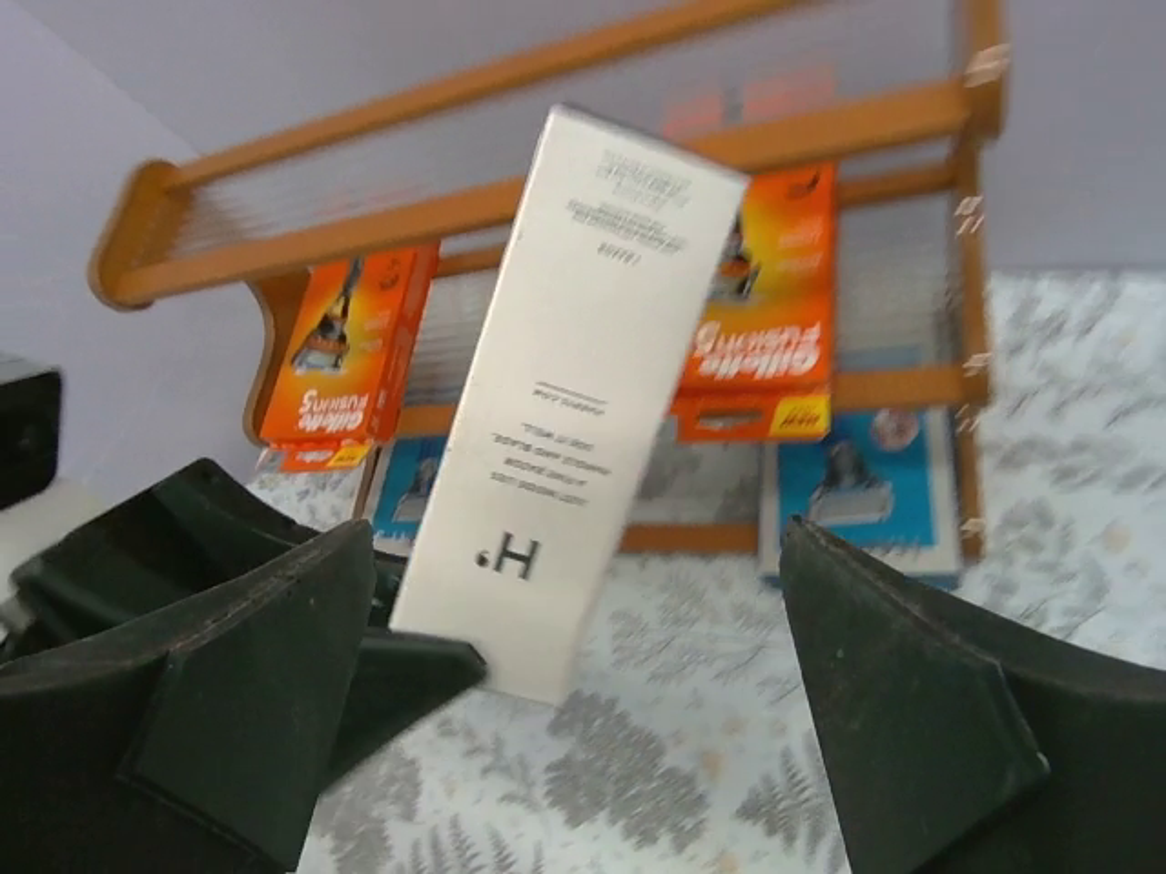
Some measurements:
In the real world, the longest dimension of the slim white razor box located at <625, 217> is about 0.147 m.
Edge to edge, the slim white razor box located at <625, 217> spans 0.052 m.
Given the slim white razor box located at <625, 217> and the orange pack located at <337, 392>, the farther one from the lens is the orange pack.
